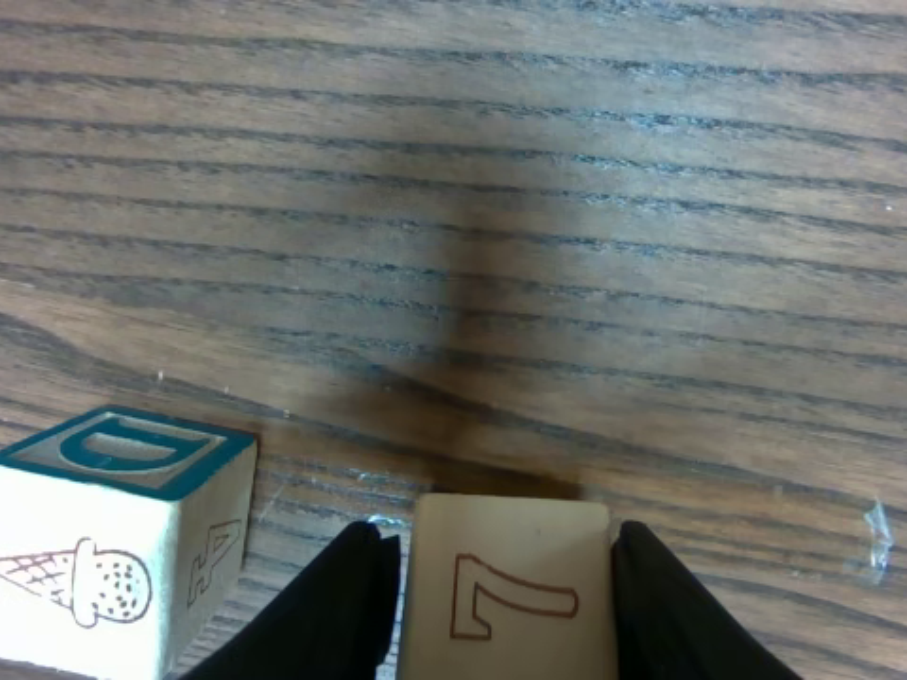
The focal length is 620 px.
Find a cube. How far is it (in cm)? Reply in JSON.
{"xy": [511, 588], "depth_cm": 8.3}
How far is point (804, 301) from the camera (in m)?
0.108
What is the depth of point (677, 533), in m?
0.116
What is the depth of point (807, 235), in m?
0.106
